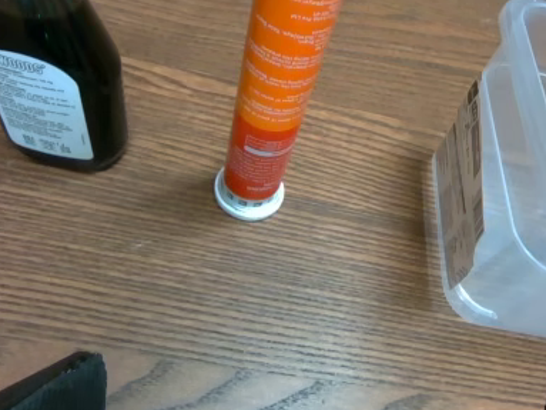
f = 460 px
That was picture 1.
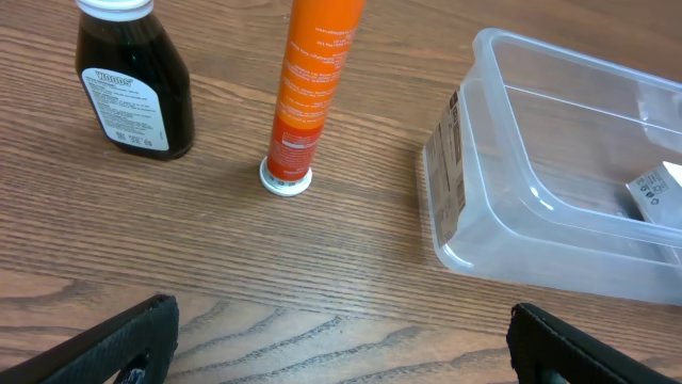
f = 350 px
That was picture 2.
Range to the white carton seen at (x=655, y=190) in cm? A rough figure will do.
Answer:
29
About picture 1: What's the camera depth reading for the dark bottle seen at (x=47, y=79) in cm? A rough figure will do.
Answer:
18
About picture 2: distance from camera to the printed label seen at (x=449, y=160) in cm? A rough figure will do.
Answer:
21
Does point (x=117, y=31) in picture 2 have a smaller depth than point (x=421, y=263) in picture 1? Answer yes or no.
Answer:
yes
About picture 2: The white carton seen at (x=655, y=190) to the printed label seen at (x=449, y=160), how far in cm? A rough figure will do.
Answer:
21
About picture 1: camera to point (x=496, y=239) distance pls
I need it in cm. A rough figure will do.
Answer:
18
